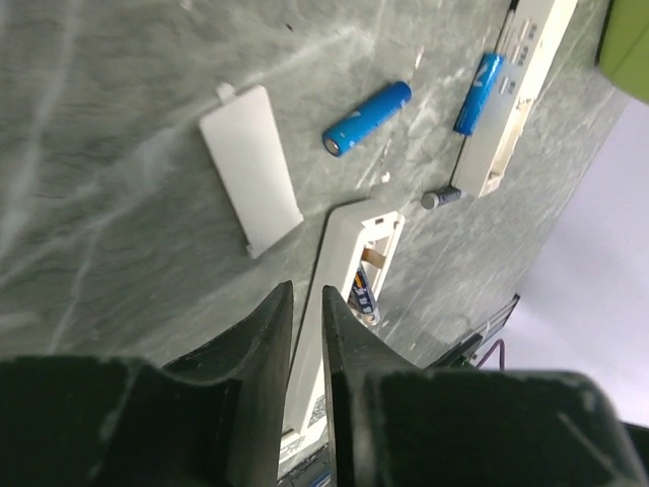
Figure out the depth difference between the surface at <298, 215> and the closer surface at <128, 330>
2.9 cm
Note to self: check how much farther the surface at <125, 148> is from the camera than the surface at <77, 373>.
6.9 cm
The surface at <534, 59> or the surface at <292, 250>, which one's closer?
the surface at <292, 250>
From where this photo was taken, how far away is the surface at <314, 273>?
19.8 cm
